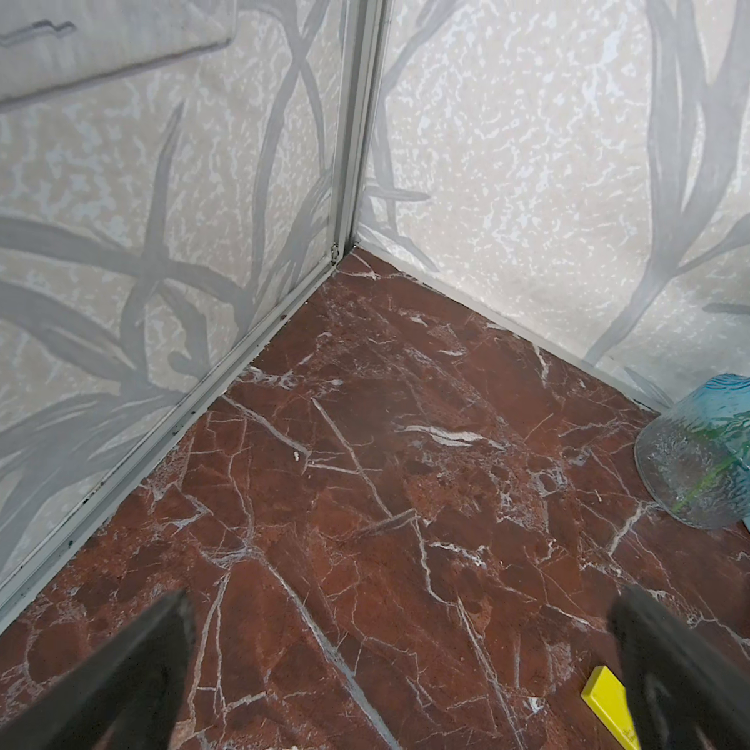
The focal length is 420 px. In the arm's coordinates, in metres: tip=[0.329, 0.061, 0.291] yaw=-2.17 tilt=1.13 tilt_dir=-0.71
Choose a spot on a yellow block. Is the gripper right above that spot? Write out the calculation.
Yellow block: at (603, 694)
Spot straight below the gripper: (314, 682)
Gap right in the image ~ 0.238 m
Gap up in the image ~ -0.006 m
Image right, in the arm's axes = (cos(yaw), sin(yaw)) = (cos(-2.17), sin(-2.17)) = (-0.564, -0.826)
Image up, in the arm's axes = (-sin(yaw), cos(yaw)) = (0.826, -0.564)
Move = gap right * image right + gap up * image up = 0.238 * (-0.564, -0.826) + (-0.006) * (0.826, -0.564) = (-0.139, -0.193) m
Goal = tip + move = (0.329, 0.061) + (-0.139, -0.193) = (0.190, -0.132) m
Distance to move = sqrt((-0.139)**2 + (-0.193)**2) = 0.238 m
Lined up (within 0.02 m)? 0.238 >= 0.02, so no
